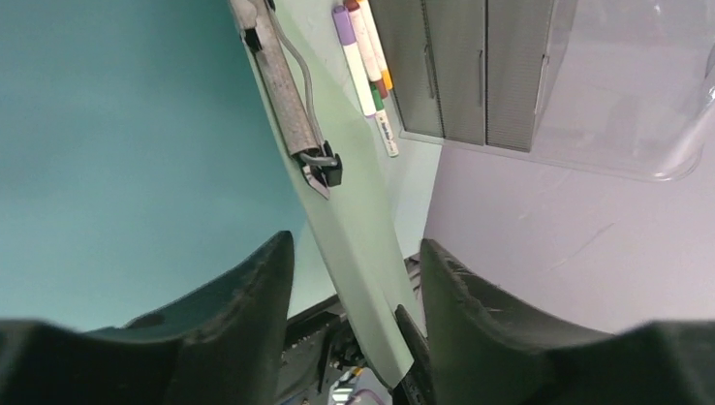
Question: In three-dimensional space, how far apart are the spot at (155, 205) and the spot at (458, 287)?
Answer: about 17.4 cm

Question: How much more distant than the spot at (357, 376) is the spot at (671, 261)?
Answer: about 10.6 cm

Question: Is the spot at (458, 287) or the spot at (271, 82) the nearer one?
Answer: the spot at (458, 287)

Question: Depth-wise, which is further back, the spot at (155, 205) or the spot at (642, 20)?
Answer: the spot at (642, 20)

